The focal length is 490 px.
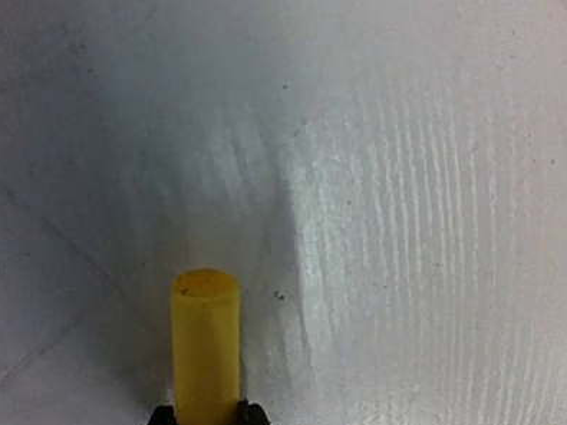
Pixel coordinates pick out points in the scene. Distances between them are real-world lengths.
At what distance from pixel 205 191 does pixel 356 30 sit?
3.8cm

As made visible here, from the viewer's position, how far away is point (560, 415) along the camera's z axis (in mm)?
139

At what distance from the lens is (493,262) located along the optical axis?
0.10 metres

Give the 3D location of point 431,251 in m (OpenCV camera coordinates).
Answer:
(0.031, 0.008, 0.099)

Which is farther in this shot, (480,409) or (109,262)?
(480,409)

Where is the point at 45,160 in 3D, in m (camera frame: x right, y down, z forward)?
(-0.039, -0.008, 0.074)

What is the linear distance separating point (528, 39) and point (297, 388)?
0.09 m

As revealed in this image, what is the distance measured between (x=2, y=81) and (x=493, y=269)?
4.19 inches

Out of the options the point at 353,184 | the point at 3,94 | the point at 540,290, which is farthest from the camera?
the point at 540,290

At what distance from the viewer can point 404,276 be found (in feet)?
0.33

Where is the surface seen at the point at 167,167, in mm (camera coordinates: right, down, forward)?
(-19, -7, 80)

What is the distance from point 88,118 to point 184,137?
1.6 cm

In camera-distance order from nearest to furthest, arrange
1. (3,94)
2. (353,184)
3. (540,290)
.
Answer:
(3,94) → (353,184) → (540,290)

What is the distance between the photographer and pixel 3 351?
0.08m

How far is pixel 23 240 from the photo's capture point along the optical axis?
0.08 metres

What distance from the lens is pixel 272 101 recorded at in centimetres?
8.0

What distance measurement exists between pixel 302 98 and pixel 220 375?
0.05 meters

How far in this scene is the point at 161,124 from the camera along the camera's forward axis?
77 millimetres

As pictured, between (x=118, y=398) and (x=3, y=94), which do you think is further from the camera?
(x=118, y=398)

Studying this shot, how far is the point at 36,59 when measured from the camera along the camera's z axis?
0.07 m

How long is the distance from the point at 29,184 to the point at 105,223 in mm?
15

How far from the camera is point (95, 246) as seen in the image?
0.266 feet

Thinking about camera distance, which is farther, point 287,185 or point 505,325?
point 505,325
